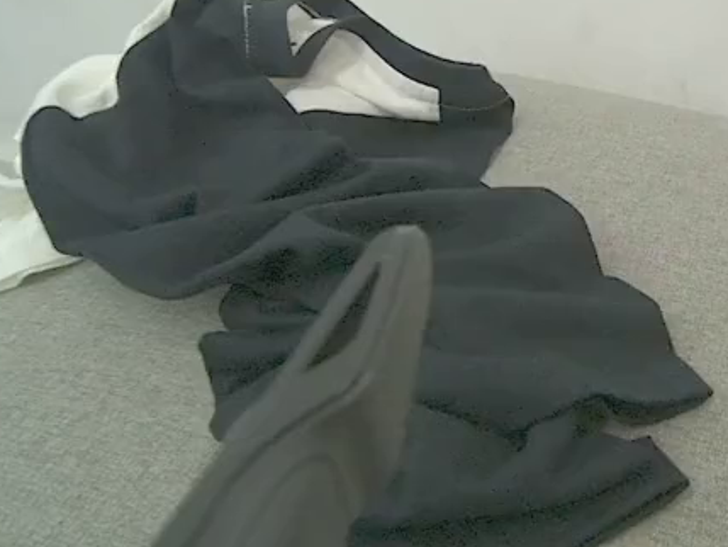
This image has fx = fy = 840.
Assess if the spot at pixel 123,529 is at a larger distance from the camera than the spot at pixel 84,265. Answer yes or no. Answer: no
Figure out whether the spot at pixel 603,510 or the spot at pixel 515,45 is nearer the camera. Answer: the spot at pixel 603,510
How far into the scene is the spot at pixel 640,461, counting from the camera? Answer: about 250 mm
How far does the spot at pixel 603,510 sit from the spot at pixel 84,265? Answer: about 256 mm
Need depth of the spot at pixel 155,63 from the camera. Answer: about 432 mm
